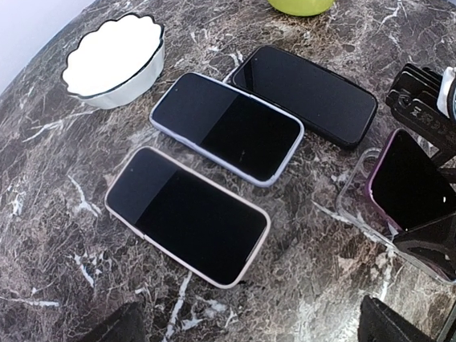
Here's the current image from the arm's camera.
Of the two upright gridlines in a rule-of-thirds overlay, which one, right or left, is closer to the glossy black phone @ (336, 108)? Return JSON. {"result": "right"}
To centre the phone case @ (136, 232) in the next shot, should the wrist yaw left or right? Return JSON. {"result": "left"}
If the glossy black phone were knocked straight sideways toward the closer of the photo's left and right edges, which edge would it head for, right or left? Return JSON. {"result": "right"}
